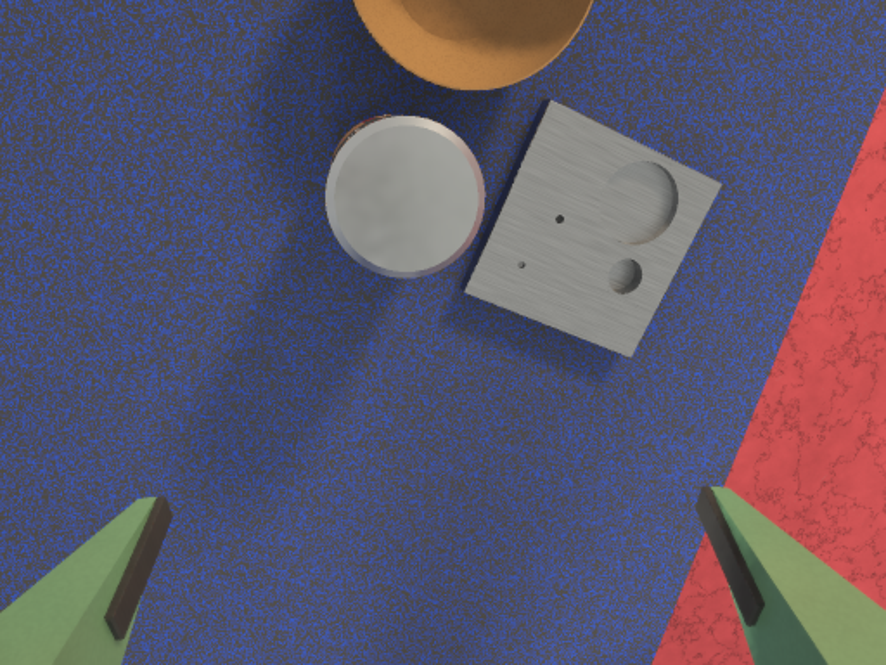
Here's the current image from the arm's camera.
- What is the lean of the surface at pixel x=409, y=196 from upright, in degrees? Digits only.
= 90
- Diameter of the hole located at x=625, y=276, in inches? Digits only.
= 0.9
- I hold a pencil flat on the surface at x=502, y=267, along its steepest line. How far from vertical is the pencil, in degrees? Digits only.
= 90
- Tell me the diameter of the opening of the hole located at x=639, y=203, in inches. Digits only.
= 2.1
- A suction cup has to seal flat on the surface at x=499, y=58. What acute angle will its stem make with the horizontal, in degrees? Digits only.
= 38
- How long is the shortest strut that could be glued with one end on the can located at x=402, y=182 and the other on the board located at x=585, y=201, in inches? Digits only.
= 1.2
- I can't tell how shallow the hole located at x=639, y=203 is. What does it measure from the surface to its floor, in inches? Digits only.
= 0.3
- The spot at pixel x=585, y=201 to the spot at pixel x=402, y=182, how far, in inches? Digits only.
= 6.1
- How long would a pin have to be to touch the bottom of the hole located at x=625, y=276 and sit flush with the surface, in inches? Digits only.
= 0.5
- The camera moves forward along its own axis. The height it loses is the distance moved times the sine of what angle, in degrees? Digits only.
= 70
